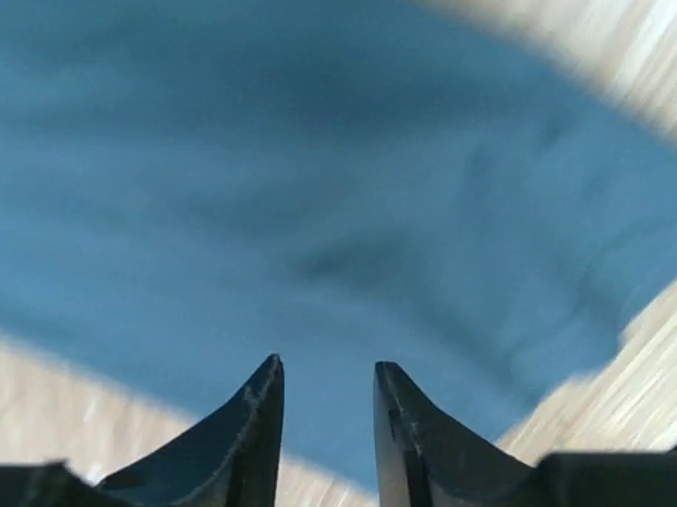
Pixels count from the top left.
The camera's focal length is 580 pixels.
Prompt: How much further along its pointing direction must the tool tip go to reach the level of the blue cloth at (174, 162)?
A. 0.82 meters
B. 0.18 meters
C. 0.38 meters
D. 0.08 meters
Response: D

Prompt: Lateral offset, tool tip to the blue cloth at (174, 162)?
A. left: 0.05 meters
B. right: 0.05 meters
Response: A

